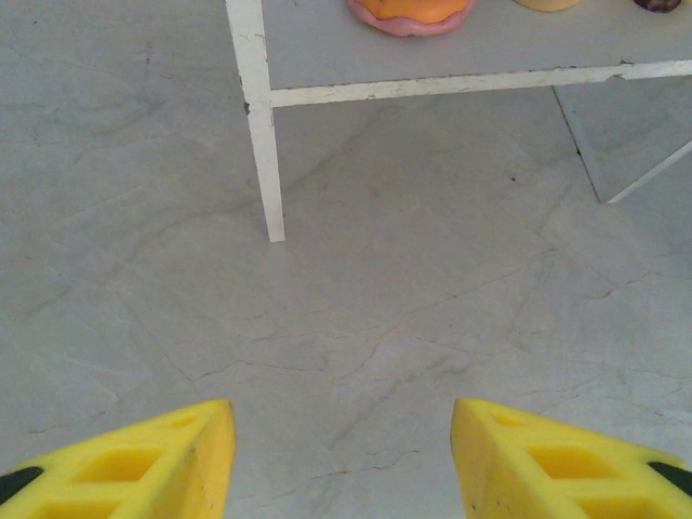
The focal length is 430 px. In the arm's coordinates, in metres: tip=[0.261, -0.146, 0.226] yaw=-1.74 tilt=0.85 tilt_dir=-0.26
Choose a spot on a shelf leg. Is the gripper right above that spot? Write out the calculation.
Shelf leg: pixel (245, 21)
Spot straight below the gripper: (310, 432)
Gap right in the picture: about -0.031 m
Gap up in the picture: about 0.128 m
Picture right, in the arm's axes = (cos(yaw), sin(yaw)) = (cos(-1.74), sin(-1.74)) = (-0.168, -0.986)
Picture up, in the arm's axes = (-sin(yaw), cos(yaw)) = (0.986, -0.168)
Move = gap right * picture right + gap up * picture up = -0.031 * (-0.168, -0.986) + 0.128 * (0.986, -0.168) = (0.131, 0.009) m
New position = tip + move = (0.261, -0.146) + (0.131, 0.009) = (0.392, -0.137) m
Length of the move = sqrt(0.131^2 + 0.009^2) = 0.131 m
Lined up (within 0.02 m)? 0.131 >= 0.02, so no
